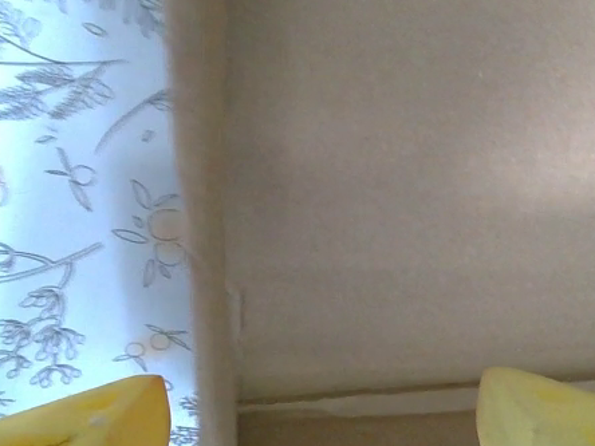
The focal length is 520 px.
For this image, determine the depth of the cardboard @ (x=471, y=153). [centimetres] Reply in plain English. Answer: I'd estimate 18.0 centimeters.
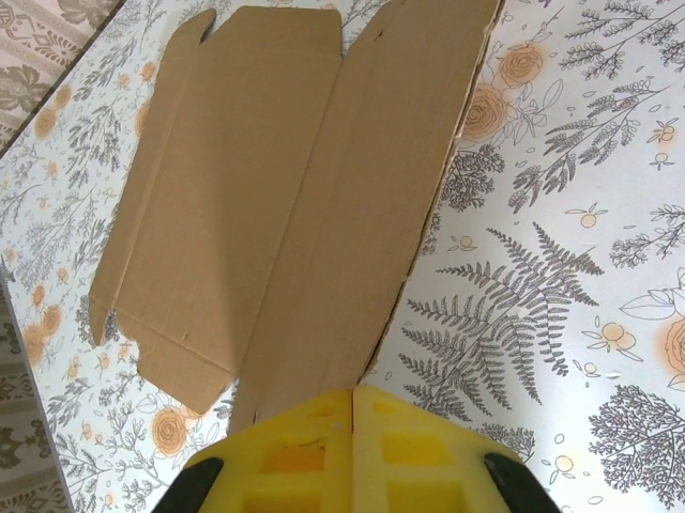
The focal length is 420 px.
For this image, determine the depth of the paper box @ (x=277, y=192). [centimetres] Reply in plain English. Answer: I'd estimate 34.1 centimeters.
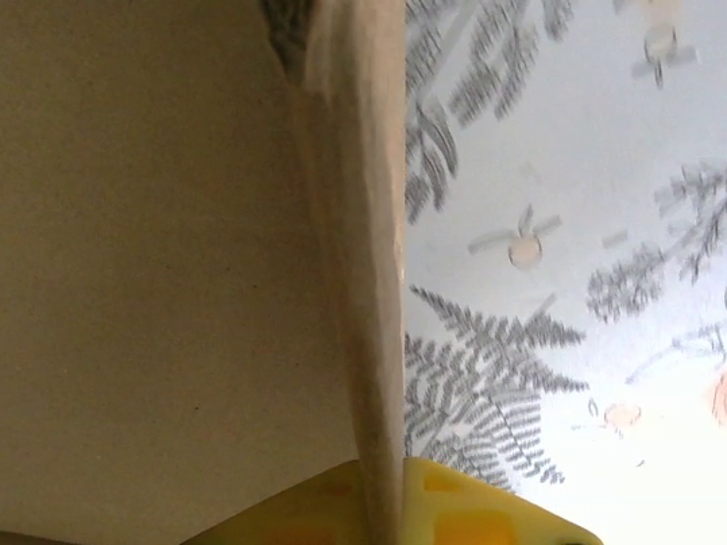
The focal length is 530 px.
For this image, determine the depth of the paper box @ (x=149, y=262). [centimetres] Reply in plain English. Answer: I'd estimate 13.2 centimeters.
